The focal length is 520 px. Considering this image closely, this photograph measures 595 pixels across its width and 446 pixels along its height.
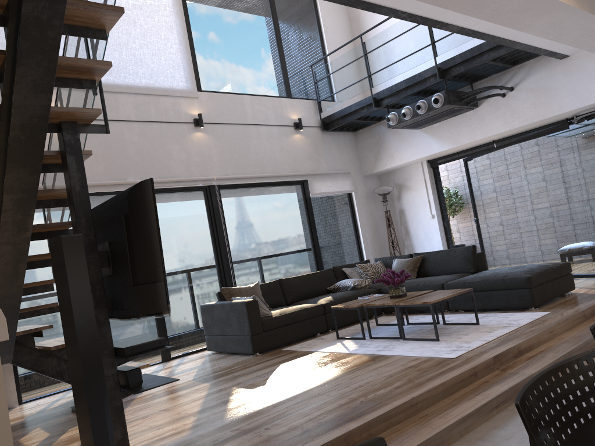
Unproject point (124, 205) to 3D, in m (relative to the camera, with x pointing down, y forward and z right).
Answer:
(-0.15, 2.92, -0.98)

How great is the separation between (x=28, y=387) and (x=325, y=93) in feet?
18.4

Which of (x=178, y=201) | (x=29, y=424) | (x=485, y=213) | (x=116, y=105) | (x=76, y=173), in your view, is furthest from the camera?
(x=485, y=213)

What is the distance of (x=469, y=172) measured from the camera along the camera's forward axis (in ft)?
27.8

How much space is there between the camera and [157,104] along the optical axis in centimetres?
637

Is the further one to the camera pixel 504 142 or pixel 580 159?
pixel 504 142

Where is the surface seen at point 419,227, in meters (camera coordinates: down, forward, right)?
(-0.05, 8.31, 1.96)

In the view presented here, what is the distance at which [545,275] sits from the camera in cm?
530

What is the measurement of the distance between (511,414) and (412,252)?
5466mm

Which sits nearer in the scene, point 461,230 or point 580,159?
point 580,159

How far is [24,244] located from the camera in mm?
3282

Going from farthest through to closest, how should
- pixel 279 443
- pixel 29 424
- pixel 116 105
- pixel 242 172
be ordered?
pixel 242 172
pixel 116 105
pixel 29 424
pixel 279 443

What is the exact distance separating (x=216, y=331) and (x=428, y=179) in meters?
4.20

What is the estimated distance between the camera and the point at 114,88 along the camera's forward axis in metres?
6.05

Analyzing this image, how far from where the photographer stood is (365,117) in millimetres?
7778

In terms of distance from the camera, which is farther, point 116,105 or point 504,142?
point 504,142

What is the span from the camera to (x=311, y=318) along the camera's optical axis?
231 inches

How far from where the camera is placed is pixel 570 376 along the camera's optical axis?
133 cm

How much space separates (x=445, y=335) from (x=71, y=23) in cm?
379

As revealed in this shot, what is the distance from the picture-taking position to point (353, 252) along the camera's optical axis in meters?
8.29

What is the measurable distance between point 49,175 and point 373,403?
3.15 meters

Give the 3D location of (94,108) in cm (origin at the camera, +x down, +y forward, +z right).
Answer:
(-73, 307, -121)

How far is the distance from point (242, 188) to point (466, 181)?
5993mm
